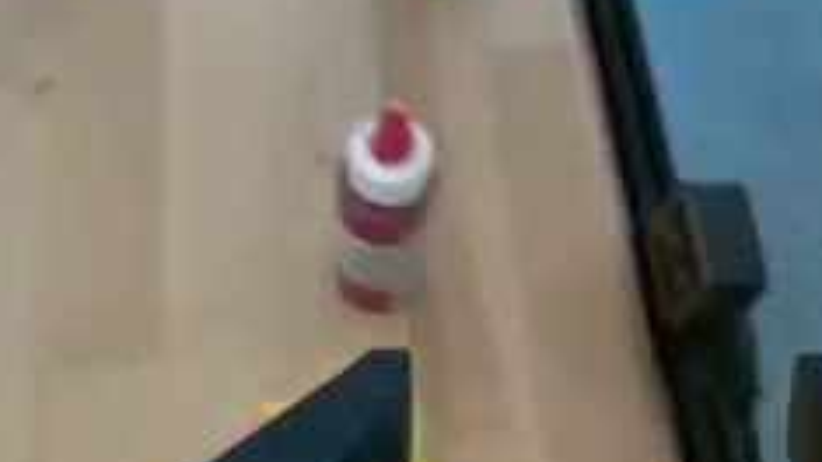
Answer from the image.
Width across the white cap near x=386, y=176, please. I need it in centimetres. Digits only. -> 3
